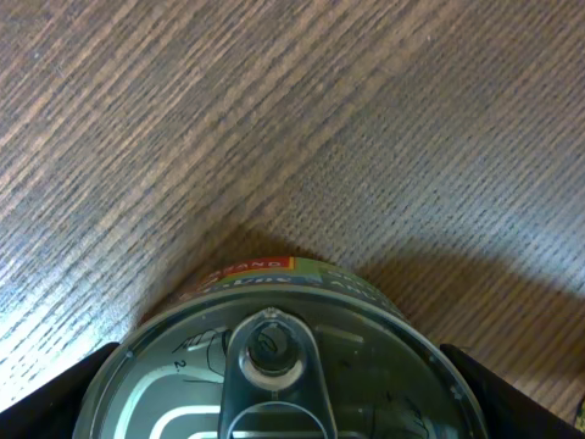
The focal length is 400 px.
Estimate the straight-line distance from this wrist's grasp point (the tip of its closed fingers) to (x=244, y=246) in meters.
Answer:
0.030

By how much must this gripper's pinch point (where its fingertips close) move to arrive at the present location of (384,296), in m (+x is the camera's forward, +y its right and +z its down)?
(0.007, 0.027, -0.015)

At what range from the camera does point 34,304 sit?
99 mm

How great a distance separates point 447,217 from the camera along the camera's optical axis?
106 millimetres

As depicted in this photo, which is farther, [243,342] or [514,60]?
[514,60]

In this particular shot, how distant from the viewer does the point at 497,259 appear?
0.109 meters

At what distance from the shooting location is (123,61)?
3.70 inches

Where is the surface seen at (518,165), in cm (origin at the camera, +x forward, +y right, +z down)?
(10.6, 6.0, -1.4)

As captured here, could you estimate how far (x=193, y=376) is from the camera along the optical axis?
0.074 meters

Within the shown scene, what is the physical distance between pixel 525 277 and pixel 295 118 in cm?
7.7

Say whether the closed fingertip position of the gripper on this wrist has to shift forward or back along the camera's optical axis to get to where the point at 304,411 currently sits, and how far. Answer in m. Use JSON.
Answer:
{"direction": "back", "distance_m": 0.024}

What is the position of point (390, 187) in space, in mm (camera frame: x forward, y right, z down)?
(104, 25, -8)

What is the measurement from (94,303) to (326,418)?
0.066m

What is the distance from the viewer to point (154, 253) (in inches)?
3.95

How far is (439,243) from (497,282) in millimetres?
20

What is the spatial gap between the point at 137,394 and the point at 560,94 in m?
0.124

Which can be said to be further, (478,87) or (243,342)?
(478,87)

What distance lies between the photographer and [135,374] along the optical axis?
7.4 centimetres

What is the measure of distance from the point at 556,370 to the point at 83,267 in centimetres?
13.4

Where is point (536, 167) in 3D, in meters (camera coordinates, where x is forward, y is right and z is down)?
(0.107, 0.065, -0.014)

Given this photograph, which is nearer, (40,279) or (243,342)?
(243,342)

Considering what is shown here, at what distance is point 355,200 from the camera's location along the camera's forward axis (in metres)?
0.103

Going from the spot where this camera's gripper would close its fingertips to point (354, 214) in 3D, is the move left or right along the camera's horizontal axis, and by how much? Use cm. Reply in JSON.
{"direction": "right", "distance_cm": 1.9}

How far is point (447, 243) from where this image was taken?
10.7cm

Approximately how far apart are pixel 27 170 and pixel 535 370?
0.147 meters
